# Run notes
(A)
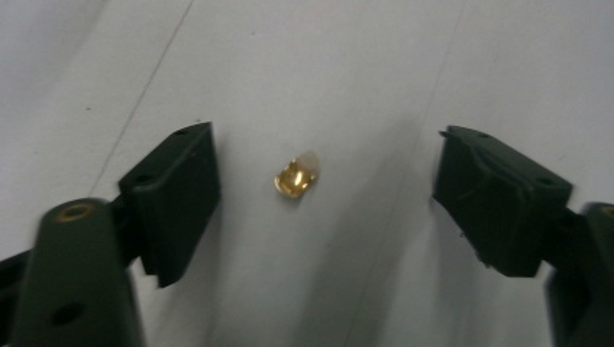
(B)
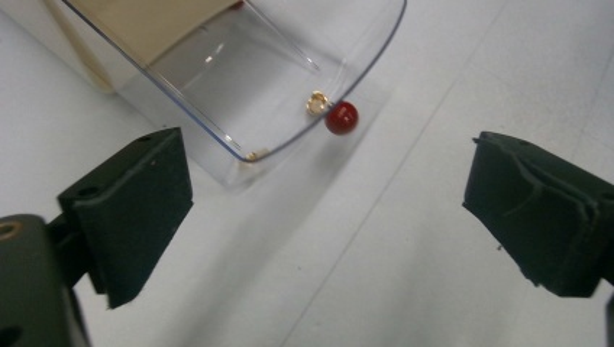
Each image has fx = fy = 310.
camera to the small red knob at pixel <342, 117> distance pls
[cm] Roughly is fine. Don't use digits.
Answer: fifteen centimetres
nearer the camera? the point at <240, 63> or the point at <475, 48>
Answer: the point at <240, 63>
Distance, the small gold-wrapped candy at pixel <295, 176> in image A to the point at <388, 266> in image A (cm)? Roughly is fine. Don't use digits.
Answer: four centimetres
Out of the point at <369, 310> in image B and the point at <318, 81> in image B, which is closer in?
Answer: the point at <369, 310> in image B
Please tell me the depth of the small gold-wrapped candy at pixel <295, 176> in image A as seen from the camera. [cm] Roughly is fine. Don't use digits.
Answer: ten centimetres
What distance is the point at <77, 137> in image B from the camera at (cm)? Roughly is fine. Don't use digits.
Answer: seventeen centimetres
